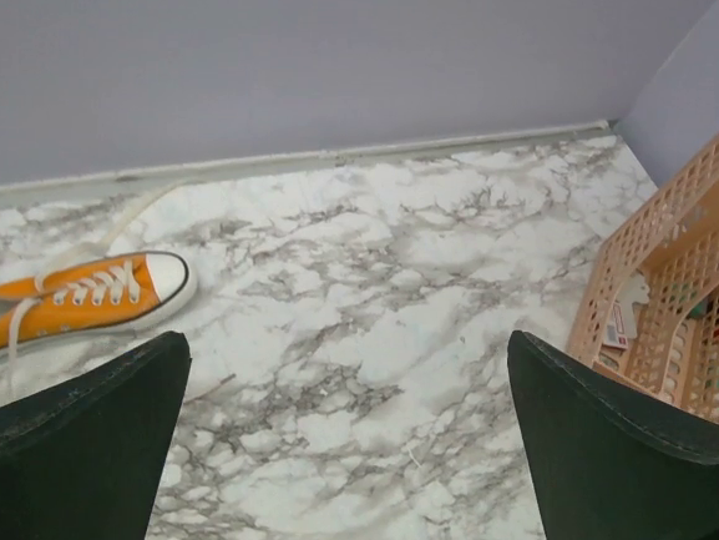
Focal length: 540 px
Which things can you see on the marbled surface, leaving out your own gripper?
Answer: An orange sneaker and a peach-coloured basket with small items inside
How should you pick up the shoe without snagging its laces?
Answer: Grip the body of the shoe from its sides and keep the loose lace ends clear of your fingers.
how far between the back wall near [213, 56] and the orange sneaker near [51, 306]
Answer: That's roughly 30.7 centimetres.
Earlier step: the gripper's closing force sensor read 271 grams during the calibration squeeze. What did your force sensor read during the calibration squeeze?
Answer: 271 grams
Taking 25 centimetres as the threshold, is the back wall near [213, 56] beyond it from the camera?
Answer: Yes
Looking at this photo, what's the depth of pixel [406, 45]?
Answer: It's roughly 66.5 centimetres from the lens.
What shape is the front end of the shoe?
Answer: The front end of the shoe is rounded.
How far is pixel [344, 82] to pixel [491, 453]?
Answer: Roughly 47.8 centimetres in a straight line.
